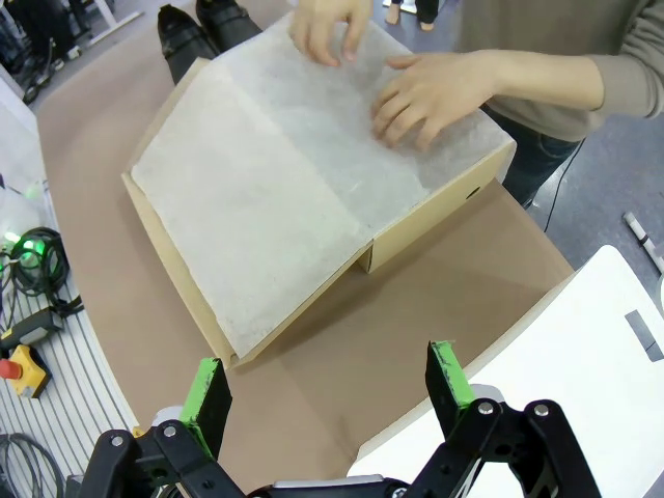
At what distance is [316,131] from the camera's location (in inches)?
17.21

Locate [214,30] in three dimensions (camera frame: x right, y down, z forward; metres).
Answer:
(-0.206, -0.393, 0.547)

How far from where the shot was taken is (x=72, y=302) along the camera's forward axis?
0.607 m

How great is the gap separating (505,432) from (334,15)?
0.433 m

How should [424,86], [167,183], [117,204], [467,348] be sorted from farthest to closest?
[117,204], [167,183], [467,348], [424,86]

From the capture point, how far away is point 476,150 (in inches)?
16.01

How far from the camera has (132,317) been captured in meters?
0.459

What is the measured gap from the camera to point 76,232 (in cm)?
50.9

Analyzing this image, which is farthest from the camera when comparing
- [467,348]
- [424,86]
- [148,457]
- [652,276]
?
[652,276]

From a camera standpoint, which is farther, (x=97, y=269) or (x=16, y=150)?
(x=16, y=150)

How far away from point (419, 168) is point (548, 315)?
0.721ft

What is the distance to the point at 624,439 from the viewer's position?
34.9cm

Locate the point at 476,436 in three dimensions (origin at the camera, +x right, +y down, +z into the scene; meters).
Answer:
(0.036, 0.045, 0.083)

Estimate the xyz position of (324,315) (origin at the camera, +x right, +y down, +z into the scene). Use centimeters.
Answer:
(-1.1, 7.2, 44.9)

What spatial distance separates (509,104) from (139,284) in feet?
2.130

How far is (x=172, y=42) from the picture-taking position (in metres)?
0.530

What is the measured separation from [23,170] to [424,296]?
6.760 feet

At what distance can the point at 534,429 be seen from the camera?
3.26 inches

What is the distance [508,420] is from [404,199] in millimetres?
338

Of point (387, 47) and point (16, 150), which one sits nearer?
point (387, 47)

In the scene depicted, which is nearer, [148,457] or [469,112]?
[148,457]

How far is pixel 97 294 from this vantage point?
1.551 ft

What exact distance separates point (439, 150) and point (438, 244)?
0.398 feet
